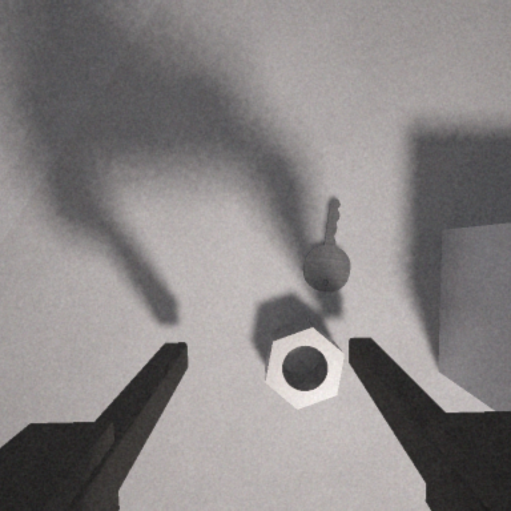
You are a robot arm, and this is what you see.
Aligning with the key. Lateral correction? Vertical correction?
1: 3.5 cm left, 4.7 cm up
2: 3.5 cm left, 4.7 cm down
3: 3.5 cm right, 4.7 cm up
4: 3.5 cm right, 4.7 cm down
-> 3
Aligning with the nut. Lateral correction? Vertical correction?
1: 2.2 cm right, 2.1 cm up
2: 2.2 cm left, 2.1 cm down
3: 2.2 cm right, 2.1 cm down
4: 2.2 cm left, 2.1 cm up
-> 3
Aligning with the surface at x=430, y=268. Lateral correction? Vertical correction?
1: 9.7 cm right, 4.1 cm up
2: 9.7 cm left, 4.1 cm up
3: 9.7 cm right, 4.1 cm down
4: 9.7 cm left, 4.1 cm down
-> 1
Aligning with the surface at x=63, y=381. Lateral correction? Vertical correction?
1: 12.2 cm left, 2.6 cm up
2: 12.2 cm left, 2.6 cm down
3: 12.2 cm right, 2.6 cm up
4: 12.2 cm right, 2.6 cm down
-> 2
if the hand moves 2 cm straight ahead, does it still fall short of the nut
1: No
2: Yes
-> 1
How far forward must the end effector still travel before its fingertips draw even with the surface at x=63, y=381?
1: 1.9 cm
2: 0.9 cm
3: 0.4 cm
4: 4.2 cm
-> 1
